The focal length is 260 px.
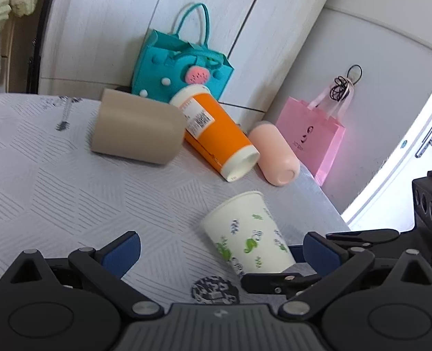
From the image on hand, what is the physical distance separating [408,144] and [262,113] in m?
0.741

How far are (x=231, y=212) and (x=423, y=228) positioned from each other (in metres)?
0.178

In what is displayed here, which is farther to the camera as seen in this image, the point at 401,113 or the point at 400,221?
the point at 400,221

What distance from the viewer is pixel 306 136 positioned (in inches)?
38.04

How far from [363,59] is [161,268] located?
3.308ft

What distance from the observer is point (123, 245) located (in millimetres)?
114

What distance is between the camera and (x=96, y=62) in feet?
2.485

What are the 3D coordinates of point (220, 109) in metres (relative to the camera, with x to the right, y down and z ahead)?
(0.006, -0.094, 0.356)

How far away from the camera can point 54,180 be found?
0.748ft

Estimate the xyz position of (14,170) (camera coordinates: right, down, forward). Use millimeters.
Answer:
(-213, -5, 209)

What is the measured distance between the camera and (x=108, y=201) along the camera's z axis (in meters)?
0.243

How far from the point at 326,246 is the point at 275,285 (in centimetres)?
8.8

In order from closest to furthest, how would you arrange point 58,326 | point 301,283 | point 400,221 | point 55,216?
point 58,326 → point 301,283 → point 55,216 → point 400,221

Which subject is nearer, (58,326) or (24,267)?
(58,326)

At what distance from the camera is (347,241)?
0.222 metres

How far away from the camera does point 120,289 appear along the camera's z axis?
0.222ft

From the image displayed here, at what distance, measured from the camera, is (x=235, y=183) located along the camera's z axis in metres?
0.360

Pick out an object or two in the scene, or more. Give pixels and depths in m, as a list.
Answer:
- cup (246, 233): 0.222 m
- pink bag (315, 137): 0.916 m
